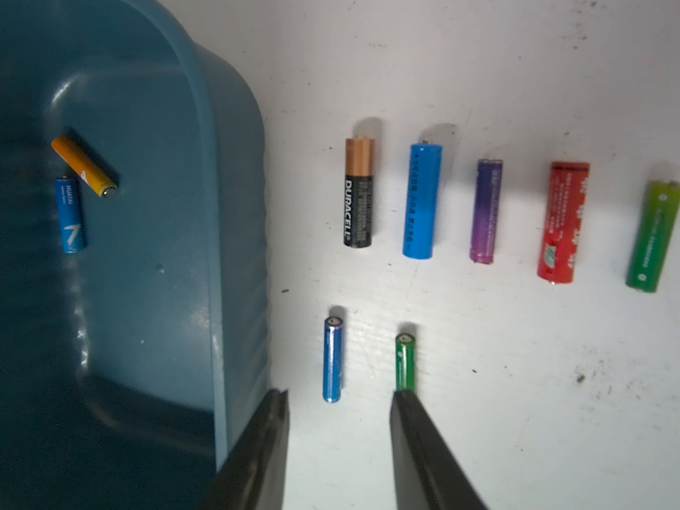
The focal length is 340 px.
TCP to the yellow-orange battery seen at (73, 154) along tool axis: 12.4 cm.
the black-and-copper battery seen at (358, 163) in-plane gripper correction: Right 1.2 cm, up 3.9 cm.
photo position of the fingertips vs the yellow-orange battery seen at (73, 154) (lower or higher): Lower.
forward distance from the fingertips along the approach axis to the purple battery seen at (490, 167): 7.7 cm.
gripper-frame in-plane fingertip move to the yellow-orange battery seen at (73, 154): Left 14.9 cm, up 3.0 cm.
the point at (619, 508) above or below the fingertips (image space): Below.
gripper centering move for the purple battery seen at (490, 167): Right 6.7 cm, up 4.0 cm.
